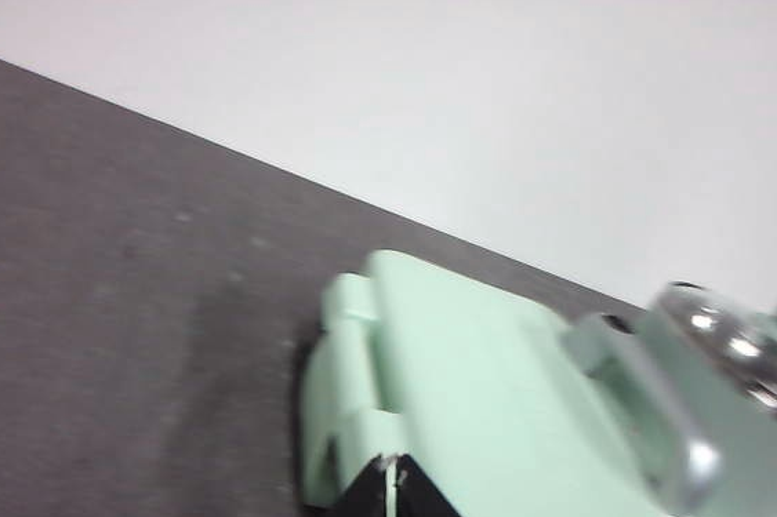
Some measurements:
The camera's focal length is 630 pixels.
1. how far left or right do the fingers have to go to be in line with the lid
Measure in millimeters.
right: 238mm
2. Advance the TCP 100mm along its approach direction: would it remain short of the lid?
yes
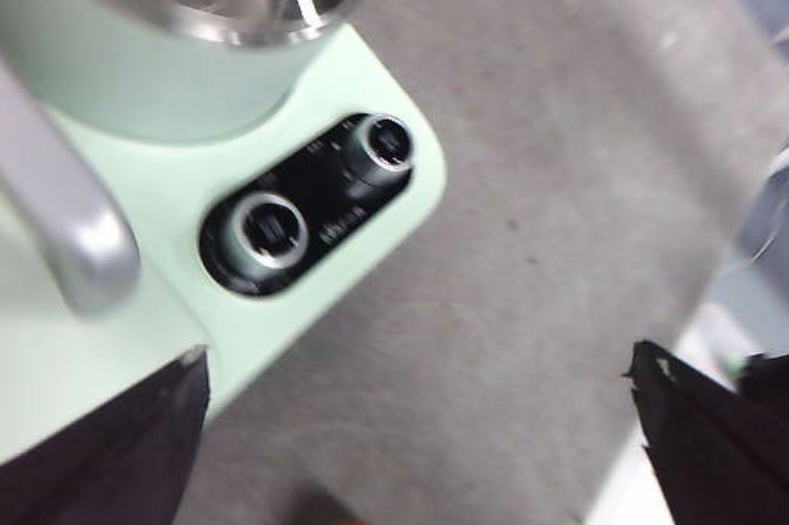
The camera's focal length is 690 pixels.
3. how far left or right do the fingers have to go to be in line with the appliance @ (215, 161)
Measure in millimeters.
left: 96mm
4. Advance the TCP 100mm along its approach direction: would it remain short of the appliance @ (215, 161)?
yes
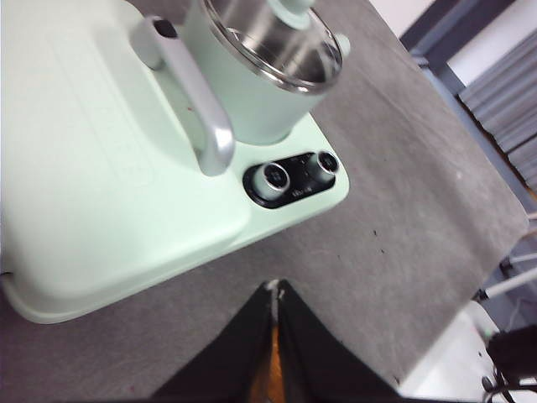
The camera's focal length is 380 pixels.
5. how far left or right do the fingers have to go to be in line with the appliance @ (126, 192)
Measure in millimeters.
left: 100mm
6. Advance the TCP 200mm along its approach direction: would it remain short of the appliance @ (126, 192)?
no
